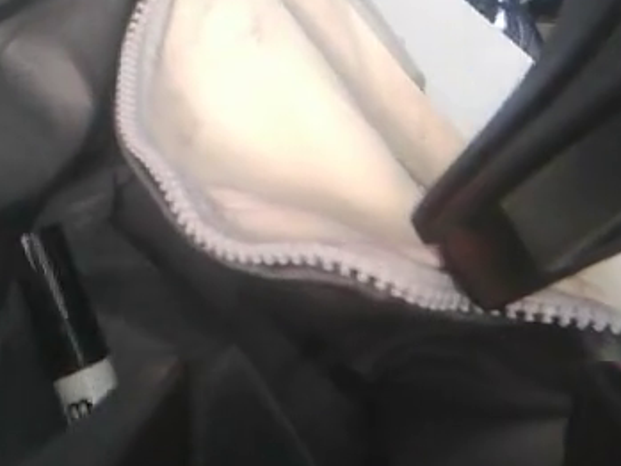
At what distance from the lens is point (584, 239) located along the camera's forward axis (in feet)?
0.53

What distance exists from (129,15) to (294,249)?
5.14 inches

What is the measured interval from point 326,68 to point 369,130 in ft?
0.08

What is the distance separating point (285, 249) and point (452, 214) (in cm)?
3.3

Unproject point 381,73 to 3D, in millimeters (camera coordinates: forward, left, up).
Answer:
(264, -22, 49)

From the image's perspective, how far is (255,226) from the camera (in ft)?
0.60

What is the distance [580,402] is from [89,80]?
0.631 ft

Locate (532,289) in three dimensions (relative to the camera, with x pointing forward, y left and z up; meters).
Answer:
(0.163, -0.042, -0.011)

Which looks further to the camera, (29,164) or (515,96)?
(29,164)

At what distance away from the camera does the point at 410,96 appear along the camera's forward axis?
263 mm

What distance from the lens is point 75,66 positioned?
10.37 inches

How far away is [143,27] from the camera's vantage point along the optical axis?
244 millimetres

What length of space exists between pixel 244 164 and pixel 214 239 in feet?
0.19

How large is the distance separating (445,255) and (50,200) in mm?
130

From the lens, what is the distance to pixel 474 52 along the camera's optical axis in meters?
0.61

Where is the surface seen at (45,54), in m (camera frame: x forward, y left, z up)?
(0.263, 0.078, 0.053)

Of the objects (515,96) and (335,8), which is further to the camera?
(335,8)

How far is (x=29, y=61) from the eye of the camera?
0.26m

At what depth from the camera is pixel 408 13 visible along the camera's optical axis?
0.61 metres

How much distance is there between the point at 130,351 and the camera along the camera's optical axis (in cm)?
23.3
